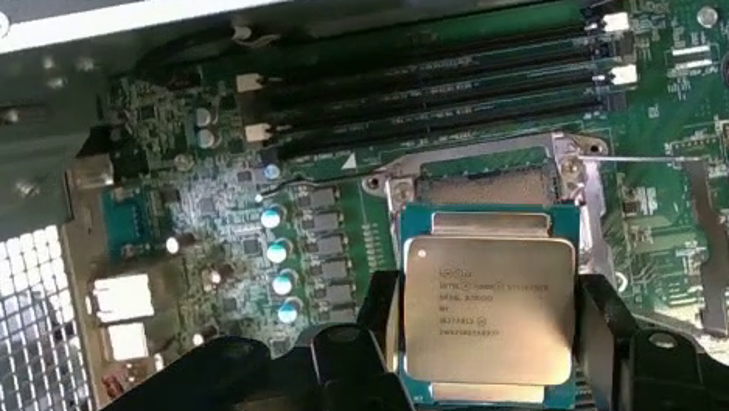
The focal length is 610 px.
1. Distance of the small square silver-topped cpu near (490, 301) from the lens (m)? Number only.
0.140
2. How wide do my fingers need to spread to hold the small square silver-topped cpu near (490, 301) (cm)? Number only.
3.9
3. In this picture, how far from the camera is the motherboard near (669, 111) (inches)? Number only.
10.0
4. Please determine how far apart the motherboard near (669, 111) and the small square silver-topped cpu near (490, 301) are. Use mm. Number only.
148
